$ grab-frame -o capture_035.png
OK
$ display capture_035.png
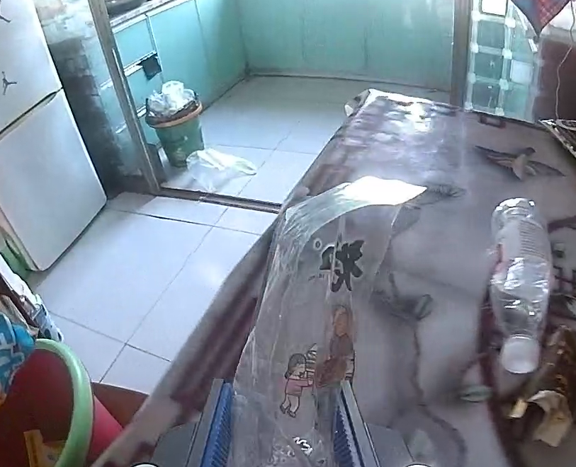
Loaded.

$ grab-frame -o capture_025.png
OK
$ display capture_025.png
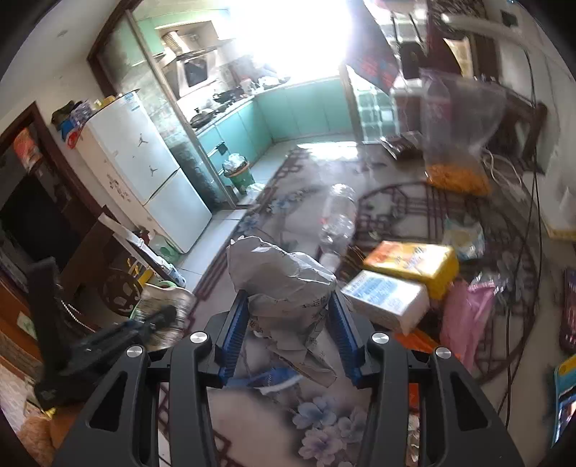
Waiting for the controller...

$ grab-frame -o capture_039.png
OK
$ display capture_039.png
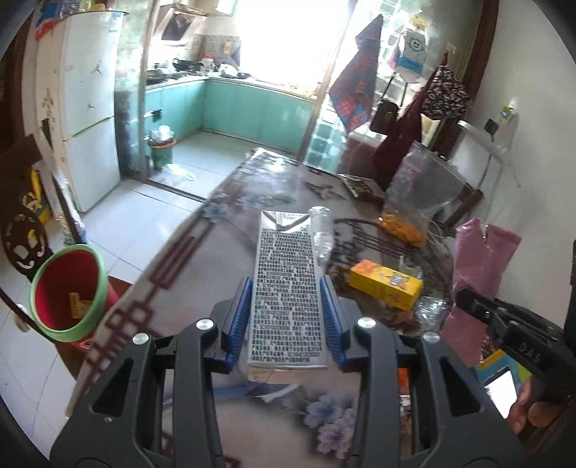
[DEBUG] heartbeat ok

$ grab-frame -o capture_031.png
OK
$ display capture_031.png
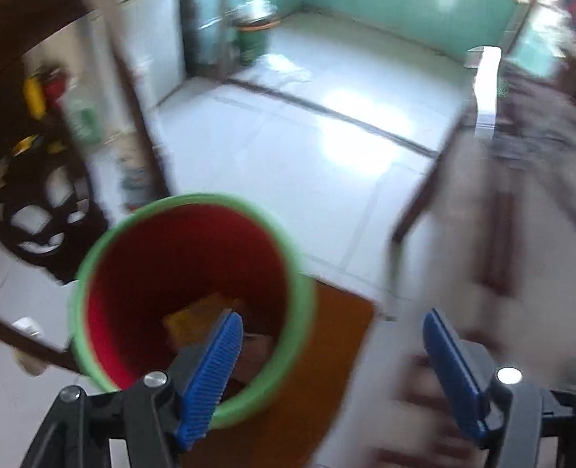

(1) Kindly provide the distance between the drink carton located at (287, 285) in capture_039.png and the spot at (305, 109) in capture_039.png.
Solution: The actual distance between the drink carton located at (287, 285) in capture_039.png and the spot at (305, 109) in capture_039.png is close to 259 cm.
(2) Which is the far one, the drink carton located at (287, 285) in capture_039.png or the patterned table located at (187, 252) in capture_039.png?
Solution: Of the drink carton located at (287, 285) in capture_039.png and the patterned table located at (187, 252) in capture_039.png, the camera is farther from the patterned table.
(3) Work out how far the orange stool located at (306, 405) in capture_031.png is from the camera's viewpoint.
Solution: Seen from the camera, the orange stool located at (306, 405) in capture_031.png lies at a depth of 46 cm.
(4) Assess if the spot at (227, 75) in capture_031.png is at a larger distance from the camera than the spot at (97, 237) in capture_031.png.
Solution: Yes
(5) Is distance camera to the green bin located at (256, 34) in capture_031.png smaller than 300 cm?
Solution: Yes
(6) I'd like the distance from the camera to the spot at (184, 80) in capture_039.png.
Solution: The camera depth at the spot at (184, 80) in capture_039.png is 179 cm.
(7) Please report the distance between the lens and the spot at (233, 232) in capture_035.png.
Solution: The estimated depth of the spot at (233, 232) in capture_035.png from the camera is 165 cm.
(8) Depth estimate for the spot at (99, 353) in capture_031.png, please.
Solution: From where the picture was taken, the spot at (99, 353) in capture_031.png is about 27 cm away.
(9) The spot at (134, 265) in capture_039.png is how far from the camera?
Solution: Seen from the camera, the spot at (134, 265) in capture_039.png lies at a depth of 105 cm.
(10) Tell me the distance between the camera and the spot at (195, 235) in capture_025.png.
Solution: The camera depth at the spot at (195, 235) in capture_025.png is 190 cm.
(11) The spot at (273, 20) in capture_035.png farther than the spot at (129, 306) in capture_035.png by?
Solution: From the viewpoint, the spot at (273, 20) in capture_035.png is farther than the spot at (129, 306) in capture_035.png by approximately 117 cm.
